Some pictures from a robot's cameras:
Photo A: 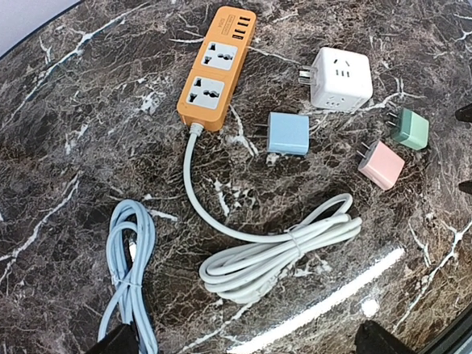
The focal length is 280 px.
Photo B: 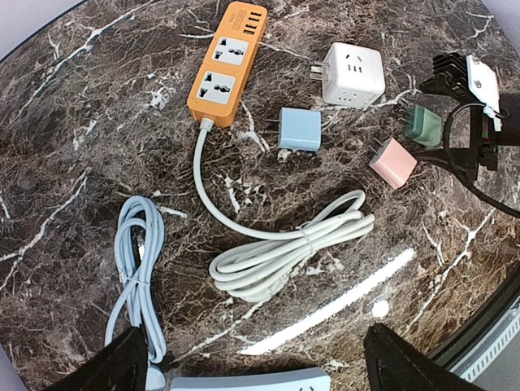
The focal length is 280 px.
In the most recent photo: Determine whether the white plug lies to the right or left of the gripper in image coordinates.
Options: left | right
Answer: right
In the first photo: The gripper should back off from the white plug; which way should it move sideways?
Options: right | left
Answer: left
